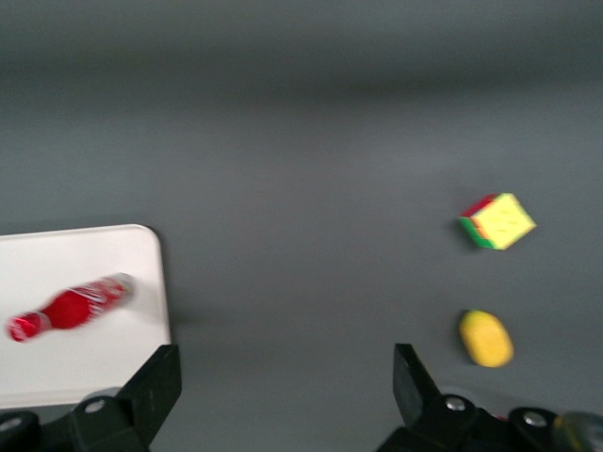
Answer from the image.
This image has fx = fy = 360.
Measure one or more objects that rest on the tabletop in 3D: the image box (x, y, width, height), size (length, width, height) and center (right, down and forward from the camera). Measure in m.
- yellow mango: [459, 310, 54, 57], [0.077, 0.056, 0.048], [0.256, 0.156, 0.507] m
- colorful puzzle cube: [459, 193, 77, 57], [0.074, 0.072, 0.037], [0.269, -0.006, 0.505] m

